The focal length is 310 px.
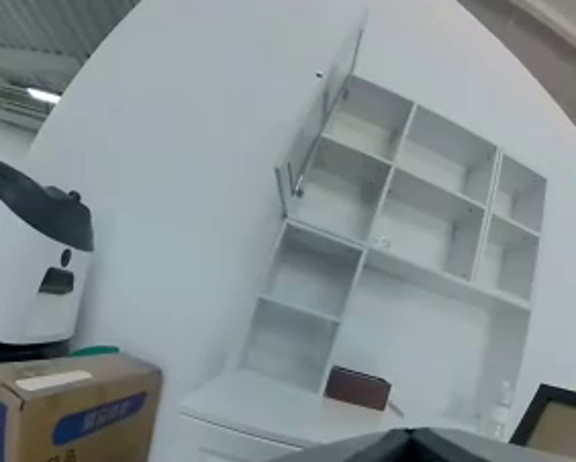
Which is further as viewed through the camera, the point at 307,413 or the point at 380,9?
the point at 380,9

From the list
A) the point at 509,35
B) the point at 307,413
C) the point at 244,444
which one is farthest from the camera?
the point at 509,35

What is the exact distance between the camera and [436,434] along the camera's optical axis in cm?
8.2

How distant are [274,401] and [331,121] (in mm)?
1004

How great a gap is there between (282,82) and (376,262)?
3.156ft

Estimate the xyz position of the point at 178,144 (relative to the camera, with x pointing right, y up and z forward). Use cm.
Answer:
(-47.3, 36.9, 138.2)

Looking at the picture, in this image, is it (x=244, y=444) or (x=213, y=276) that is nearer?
(x=244, y=444)

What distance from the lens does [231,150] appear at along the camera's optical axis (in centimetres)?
136.4

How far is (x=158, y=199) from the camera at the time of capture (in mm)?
1312

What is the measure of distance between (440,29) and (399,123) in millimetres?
954

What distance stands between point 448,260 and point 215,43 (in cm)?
154.9

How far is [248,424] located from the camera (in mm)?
525

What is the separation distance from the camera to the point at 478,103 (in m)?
1.458

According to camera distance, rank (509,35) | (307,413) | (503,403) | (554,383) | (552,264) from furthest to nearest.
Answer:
(509,35) → (552,264) → (554,383) → (503,403) → (307,413)

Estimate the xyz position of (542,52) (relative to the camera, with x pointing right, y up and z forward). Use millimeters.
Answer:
(3849, 3239, 3693)

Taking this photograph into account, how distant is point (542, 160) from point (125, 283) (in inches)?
84.50

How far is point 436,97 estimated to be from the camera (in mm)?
1453

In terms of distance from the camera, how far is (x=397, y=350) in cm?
111.5

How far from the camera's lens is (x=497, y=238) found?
115.2 cm

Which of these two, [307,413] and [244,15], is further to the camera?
[244,15]

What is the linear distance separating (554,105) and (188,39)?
222.5cm

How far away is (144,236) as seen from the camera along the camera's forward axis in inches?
49.96

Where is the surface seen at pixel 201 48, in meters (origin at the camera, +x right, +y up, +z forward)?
(-0.474, 0.907, 1.546)
